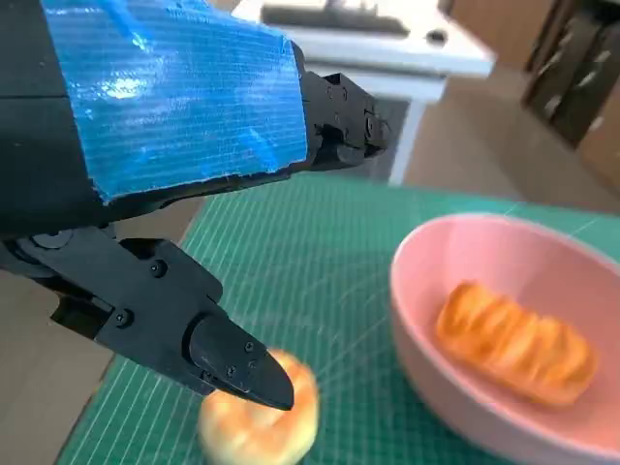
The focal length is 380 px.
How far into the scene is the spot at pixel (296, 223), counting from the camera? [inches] Estimated at 17.4 inches.
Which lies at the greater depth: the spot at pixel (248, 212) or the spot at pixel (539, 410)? The spot at pixel (248, 212) is further.
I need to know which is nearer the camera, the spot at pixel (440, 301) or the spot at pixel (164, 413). The spot at pixel (164, 413) is closest.
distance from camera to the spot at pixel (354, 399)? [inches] The spot at pixel (354, 399) sits about 11.2 inches away.
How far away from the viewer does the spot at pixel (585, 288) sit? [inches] Roughly 11.4 inches from the viewpoint.
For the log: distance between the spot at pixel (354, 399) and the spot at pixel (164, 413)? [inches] Straight line: 5.3 inches.
